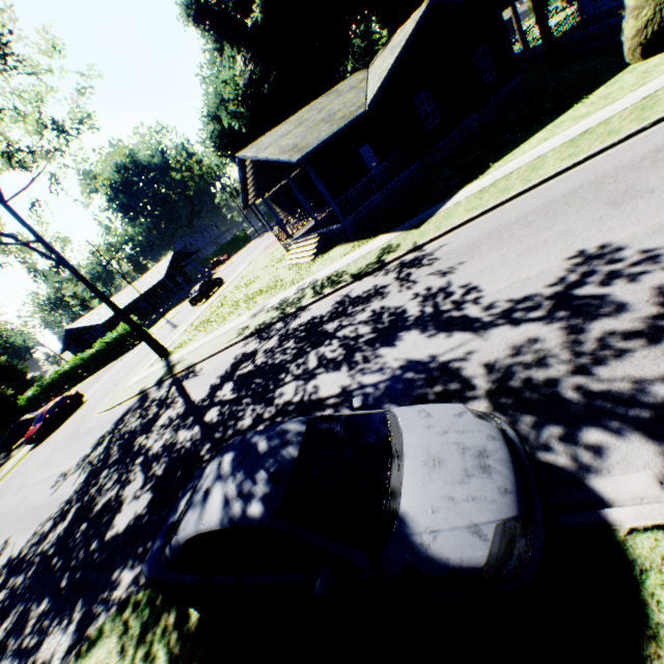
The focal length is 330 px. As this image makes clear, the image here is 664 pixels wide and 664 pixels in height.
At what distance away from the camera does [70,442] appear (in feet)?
62.8

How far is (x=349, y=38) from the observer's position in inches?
1420

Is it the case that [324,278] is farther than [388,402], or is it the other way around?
[324,278]

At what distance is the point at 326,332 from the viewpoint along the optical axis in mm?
9883

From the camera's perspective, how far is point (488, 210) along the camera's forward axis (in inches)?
384

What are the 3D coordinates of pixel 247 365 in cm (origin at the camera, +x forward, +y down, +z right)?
(1167, 119, -297)

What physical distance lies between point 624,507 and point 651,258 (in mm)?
3993

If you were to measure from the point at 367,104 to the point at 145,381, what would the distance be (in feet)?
62.0

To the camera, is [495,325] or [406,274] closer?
[495,325]

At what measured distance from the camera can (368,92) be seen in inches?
643

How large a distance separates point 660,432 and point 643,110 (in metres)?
10.0

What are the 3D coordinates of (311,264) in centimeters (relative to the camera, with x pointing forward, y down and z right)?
(1838, -376, -112)

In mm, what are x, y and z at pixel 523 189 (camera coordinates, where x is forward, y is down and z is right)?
(9297, -3995, 5360)

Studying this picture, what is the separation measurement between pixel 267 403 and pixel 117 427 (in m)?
11.1

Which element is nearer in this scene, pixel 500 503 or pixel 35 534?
pixel 500 503

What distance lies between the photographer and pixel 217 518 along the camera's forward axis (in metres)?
3.52

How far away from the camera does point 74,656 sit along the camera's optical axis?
5422mm

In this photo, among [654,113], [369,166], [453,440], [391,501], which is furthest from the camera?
[369,166]

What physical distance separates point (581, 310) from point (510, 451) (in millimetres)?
3093

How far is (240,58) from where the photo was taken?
26.8 m

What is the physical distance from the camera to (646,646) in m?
2.27

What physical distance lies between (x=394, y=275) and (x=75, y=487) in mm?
13905

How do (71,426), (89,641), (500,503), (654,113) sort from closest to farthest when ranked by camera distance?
1. (500,503)
2. (89,641)
3. (654,113)
4. (71,426)
